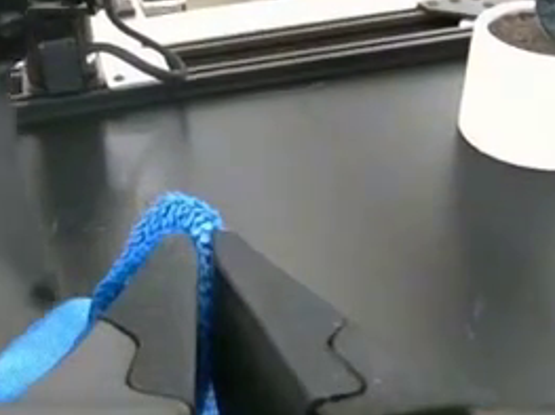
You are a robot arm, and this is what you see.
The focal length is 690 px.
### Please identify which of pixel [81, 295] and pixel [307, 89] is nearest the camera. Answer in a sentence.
Pixel [81, 295] is in front.

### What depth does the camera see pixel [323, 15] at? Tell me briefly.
Somewhere near 64.2 centimetres.

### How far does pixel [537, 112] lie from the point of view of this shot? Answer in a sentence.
The depth is 43.1 centimetres.

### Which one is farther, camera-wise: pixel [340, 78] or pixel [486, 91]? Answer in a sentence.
The more distant is pixel [340, 78].

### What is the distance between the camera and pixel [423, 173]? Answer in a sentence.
It's roughly 44.5 centimetres from the lens.

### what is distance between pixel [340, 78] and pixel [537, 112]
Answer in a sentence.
I get 15.5 centimetres.

